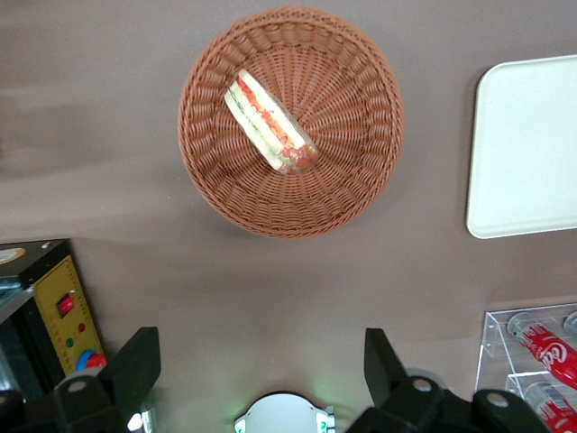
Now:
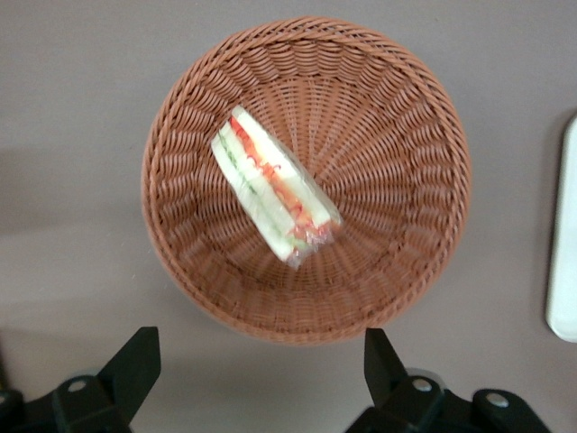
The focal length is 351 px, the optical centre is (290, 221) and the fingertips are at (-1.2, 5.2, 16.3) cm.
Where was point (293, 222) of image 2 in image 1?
[282, 146]
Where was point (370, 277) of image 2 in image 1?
[338, 192]
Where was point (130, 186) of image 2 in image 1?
[165, 129]
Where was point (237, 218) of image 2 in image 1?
[243, 151]
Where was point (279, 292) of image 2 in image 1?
[274, 204]
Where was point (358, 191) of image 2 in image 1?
[328, 130]
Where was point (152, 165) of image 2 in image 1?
[185, 112]
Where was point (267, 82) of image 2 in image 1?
[262, 51]
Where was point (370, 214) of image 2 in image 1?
[338, 147]
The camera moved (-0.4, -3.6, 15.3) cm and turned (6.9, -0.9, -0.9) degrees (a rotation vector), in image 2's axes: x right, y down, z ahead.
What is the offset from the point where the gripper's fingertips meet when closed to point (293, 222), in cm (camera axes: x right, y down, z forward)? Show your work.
Same point in image 1: (282, 146)
Lens distortion: small
Corrected for the turn = (282, 146) rotated by (-6.9, 0.9, 0.9) degrees = (288, 189)
Disparity in y = 189 - 222 = -33 px
Pixels from centre = 189 - 221 = -32 px
Depth = (focal length · move down - pixels from centre · move ahead) / disparity = (351 · (-3.6) - (-32) · 15.3) / (-33) = (-1263.6 - (-489.6)) / (-33) = -774 / (-33) = 23.5 cm
Right of the camera = (x - centre x) · depth / focal length = (293 - 290) · 23.5 / 351 = 0.2 cm
Down from the camera = (y - centre y) · depth / focal length = (222 - 221) · 23.5 / 351 = 0.1 cm
From the fingertips = (right, down, depth) - fingertips = (0.2, 0.1, 23.5) - (-1.2, 5.2, 16.3) = (1.4, -5.1, 7.2) cm
If I closed now, would that point be between the fingertips? no
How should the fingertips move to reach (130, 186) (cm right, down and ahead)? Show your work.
Same point in image 1: (165, 129)
Lens distortion: small
Corrected for the turn = (165, 129) rotated by (-6.9, 0.9, 0.9) degrees = (175, 172)
Disparity in x = 175 - 130 = 45 px
Pixels from centre = 175 - 290 = -115 px
Depth = (focal length · move right - pixels from centre · move ahead) / disparity = (351 · (-0.4) - (-115) · 15.3) / 45 = (-140.4 - (-1759.5)) / 45 = 1619.1 / 45 = 36.0 cm
Right of the camera ≈ -16.6 cm
Down from the camera ≈ -3.6 cm
From the fingertips = (right, down, depth) - fingertips = (-16.6, -3.6, 36.0) - (-1.2, 5.2, 16.3) = (-15.4, -8.8, 19.7) cm
If I closed now, would that point be between the fingertips? no
